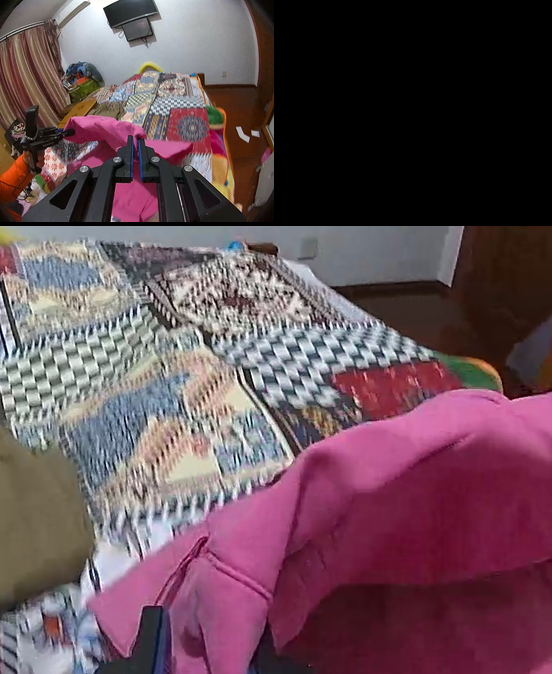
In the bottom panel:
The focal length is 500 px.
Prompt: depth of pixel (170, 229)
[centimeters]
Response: 154 centimeters

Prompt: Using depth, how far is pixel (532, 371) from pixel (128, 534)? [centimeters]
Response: 176 centimeters

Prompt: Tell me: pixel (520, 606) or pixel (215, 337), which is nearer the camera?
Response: Pixel (520, 606)

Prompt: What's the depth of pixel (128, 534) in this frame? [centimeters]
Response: 30 centimeters

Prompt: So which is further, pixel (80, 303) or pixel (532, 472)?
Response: Pixel (80, 303)

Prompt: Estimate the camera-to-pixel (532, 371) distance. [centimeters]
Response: 167 centimeters

